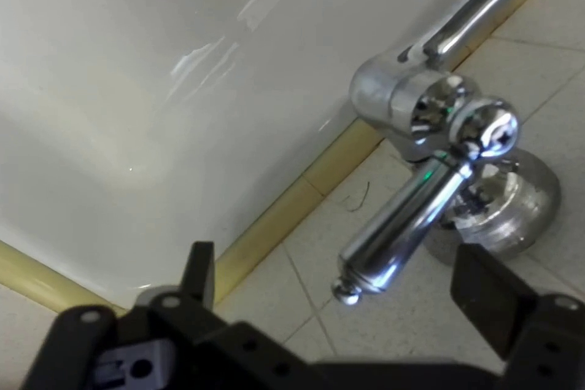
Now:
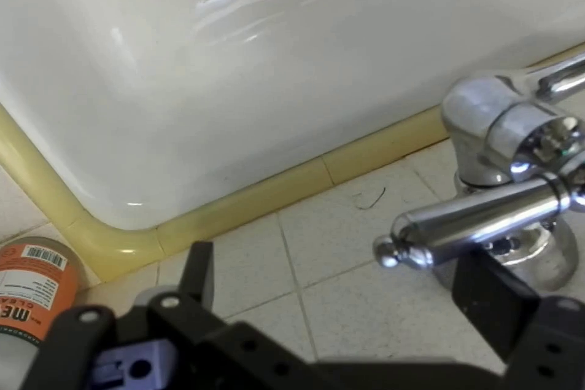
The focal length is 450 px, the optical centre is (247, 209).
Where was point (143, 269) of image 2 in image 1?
hidden
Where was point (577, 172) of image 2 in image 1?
[464, 129]
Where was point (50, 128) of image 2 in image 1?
[57, 247]
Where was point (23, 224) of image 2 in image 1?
hidden
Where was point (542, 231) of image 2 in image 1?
[508, 175]
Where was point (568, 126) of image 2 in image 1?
[452, 84]
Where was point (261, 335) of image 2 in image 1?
on the gripper
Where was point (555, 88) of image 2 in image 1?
[440, 51]
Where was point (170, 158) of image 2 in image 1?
[173, 229]
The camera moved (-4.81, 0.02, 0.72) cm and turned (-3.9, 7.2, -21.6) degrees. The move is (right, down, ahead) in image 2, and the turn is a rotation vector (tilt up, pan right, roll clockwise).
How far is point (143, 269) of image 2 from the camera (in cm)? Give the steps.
Same point in image 1: hidden, so can't triangulate
Depth ≈ 38.1 cm
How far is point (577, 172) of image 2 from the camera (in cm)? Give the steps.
Same point in image 1: (464, 129)
Lens distortion: small
Corrected for the turn = (464, 129) rotated by (3.9, -7.2, 21.6) degrees = (419, 175)
Shift in x = 419 − 577 = -158 px
Pixels from centre = 419 − 247 = 172 px
Depth = (focal length × move right − pixels from centre × move ahead) ÷ shift = (450 × (-4.81) − 172 × 0.72) ÷ (-158) = (-2164.5 − 123.84) ÷ (-158) = -2288.34 ÷ (-158) = 14.5 cm
